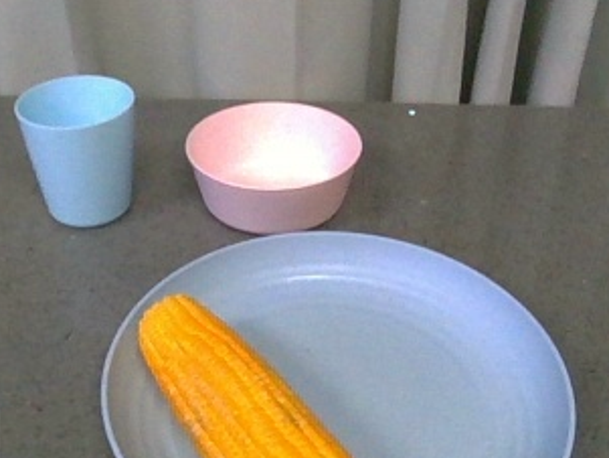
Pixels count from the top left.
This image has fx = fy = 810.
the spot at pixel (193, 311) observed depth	15.9 in
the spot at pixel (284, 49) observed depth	26.5 in
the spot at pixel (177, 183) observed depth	23.1 in
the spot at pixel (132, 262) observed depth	20.0 in
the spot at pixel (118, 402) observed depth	14.8 in
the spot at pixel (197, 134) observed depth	21.9 in
